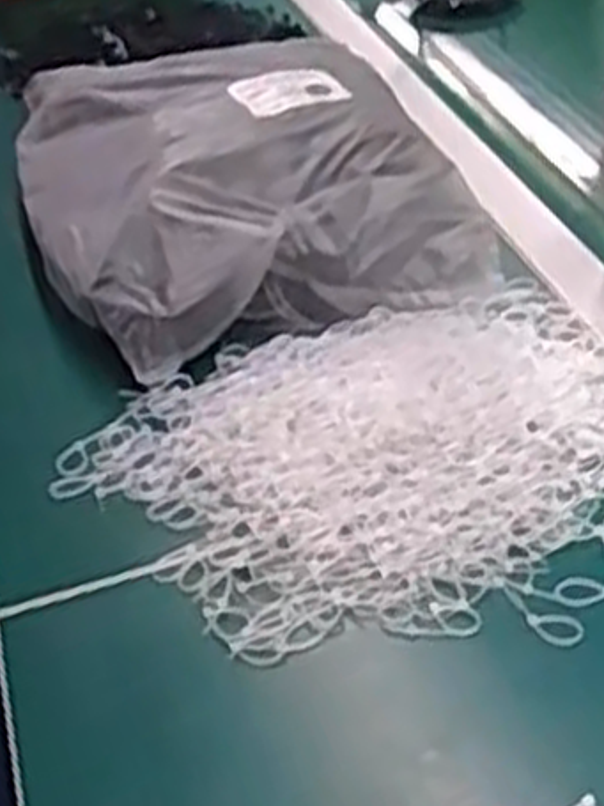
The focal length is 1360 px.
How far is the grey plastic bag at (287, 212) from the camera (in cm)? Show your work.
Edges: (42, 270), (447, 160)
Actual span ≈ 27.4 cm
Span in the image = √((447 - 42)² + (270 - 160)²) = 420 px
Distance = focal length · actual span / span in the image = 1360 · 27.4 / 420 = 88.7 cm
